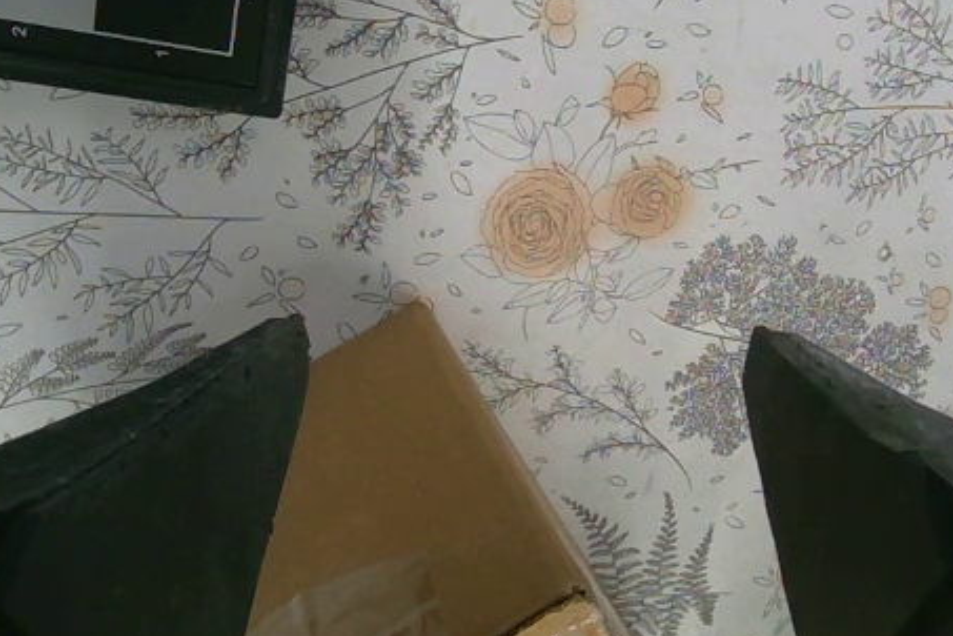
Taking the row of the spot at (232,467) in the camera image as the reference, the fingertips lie above it.
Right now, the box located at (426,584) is 5.9 centimeters from the gripper tips.
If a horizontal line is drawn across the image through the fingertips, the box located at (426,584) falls below it.
